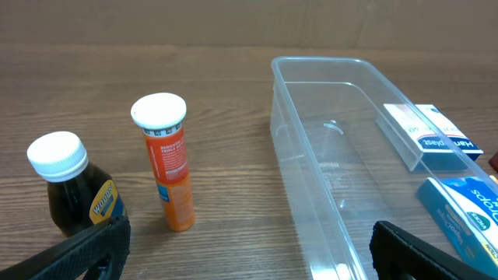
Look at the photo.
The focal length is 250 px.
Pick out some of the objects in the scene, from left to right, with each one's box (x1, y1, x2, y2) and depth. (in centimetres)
1. dark brown bottle: [27, 131, 125, 236]; 17.5 cm
2. orange tube: [132, 93, 195, 231]; 15.4 cm
3. clear plastic bin: [271, 57, 497, 280]; 31.9 cm
4. white and blue box: [376, 103, 483, 171]; 24.5 cm

